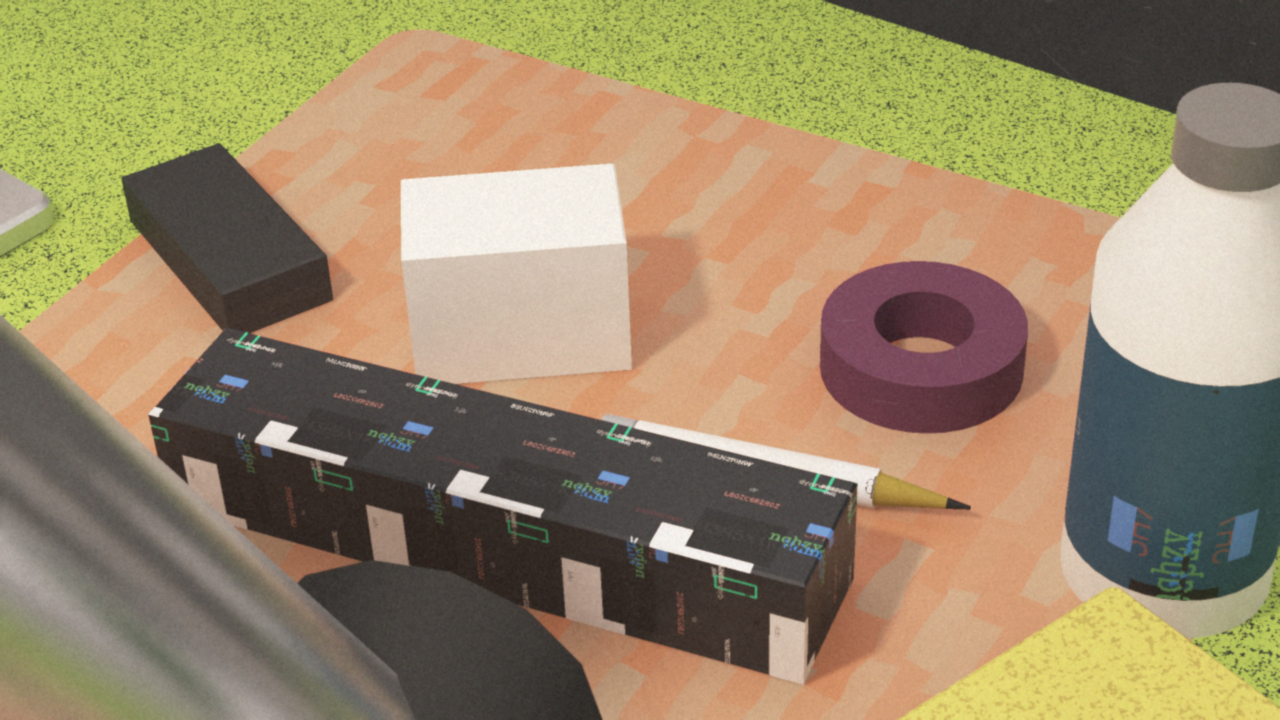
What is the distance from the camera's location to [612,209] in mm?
696

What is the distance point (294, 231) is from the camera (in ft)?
2.452

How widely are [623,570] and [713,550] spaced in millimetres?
29

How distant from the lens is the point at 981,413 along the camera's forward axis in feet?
2.253

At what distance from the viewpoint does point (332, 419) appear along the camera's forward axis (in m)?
0.640

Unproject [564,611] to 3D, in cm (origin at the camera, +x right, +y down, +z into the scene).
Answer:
(-2.2, 7.2, 62.5)

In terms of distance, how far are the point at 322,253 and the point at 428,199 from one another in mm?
54

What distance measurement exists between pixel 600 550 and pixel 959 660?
105mm

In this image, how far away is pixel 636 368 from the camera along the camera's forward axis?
71.7 cm

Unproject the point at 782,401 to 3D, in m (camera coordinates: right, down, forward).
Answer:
(0.046, 0.013, 0.701)

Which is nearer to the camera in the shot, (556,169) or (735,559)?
(735,559)

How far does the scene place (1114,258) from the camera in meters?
0.566

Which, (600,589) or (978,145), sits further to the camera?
(978,145)

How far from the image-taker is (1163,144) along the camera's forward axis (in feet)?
2.660

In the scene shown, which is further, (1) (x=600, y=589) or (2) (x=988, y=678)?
(1) (x=600, y=589)

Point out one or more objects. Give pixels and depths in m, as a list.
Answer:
- block (227, 240): 0.745 m
- box (517, 500): 0.610 m

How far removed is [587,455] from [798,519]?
65 millimetres

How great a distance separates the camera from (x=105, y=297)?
75.6 centimetres
